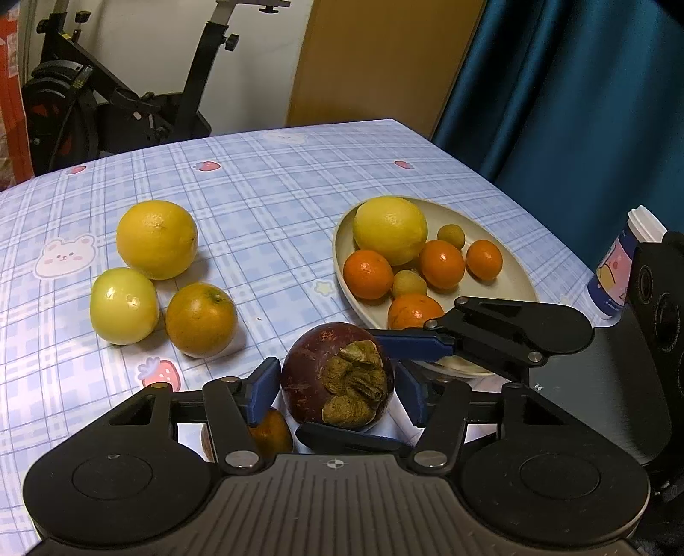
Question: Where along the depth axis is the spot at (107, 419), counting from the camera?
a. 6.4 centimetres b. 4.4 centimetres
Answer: a.

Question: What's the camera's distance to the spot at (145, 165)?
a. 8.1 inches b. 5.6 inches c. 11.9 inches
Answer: c.

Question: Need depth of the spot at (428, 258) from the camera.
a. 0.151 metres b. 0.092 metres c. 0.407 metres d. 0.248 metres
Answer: d.

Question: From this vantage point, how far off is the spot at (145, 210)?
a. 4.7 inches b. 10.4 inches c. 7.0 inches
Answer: c.

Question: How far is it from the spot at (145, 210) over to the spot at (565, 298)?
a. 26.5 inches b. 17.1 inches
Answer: b.

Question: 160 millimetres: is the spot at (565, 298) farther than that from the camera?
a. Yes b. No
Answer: a.

